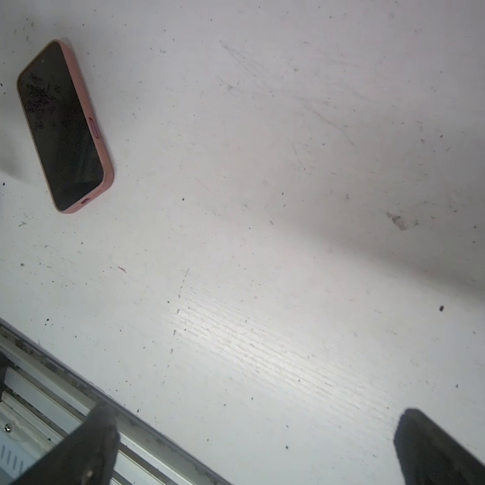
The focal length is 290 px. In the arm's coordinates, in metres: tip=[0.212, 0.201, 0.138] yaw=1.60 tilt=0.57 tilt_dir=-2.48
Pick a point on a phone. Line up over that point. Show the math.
Phone: pixel (62, 121)
Where the gripper would land: (314, 325)
Gap right in the picture ~ -0.248 m
Gap up in the picture ~ 0.173 m
Picture right, in the arm's axes = (cos(yaw), sin(yaw)) = (cos(1.60), sin(1.60)) = (-0.029, 1.000)
Picture up, in the arm's axes = (-sin(yaw), cos(yaw)) = (-1.000, -0.029)
Move = gap right * picture right + gap up * picture up = -0.248 * (-0.029, 1.000) + 0.173 * (-1.000, -0.029) = (-0.166, -0.253) m
Target = tip + move = (0.212, 0.201) + (-0.166, -0.253) = (0.046, -0.052) m
Length of the move = sqrt((-0.166)**2 + (-0.253)**2) = 0.303 m
Lined up before moving (within 0.02 m)? 0.303 >= 0.02, so no
